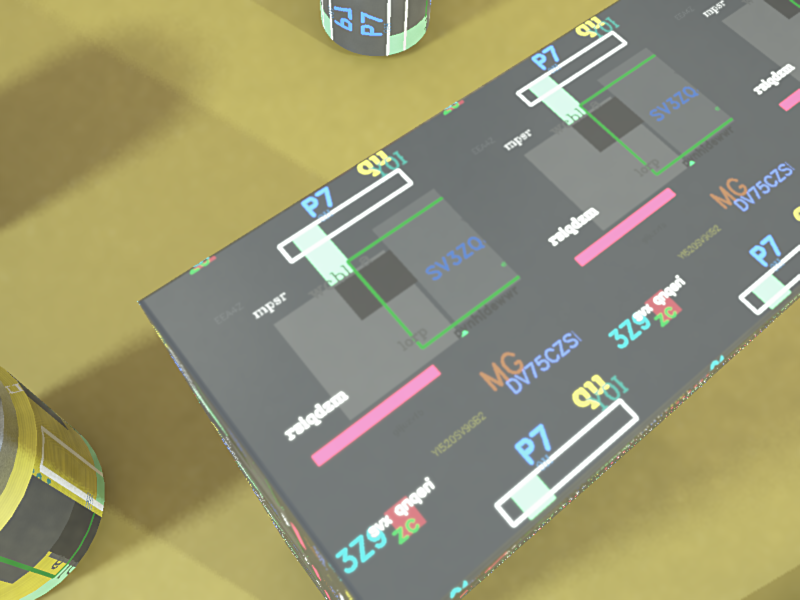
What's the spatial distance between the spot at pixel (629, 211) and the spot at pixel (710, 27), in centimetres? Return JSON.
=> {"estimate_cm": 4.6}
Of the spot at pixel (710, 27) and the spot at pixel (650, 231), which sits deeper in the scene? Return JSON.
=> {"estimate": "spot at pixel (710, 27)"}
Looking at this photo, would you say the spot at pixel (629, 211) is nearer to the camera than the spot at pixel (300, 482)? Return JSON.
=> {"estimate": false}
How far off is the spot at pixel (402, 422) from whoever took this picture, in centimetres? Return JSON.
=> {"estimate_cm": 11.0}
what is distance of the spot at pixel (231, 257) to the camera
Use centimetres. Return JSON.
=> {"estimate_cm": 12.1}
